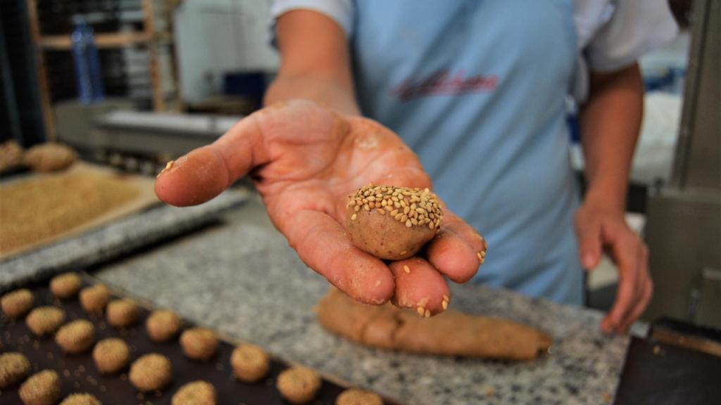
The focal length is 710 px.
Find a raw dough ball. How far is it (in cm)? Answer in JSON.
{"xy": [392, 220], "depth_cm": 28.5}
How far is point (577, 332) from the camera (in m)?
0.42
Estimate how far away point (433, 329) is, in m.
0.40
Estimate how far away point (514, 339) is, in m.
0.39
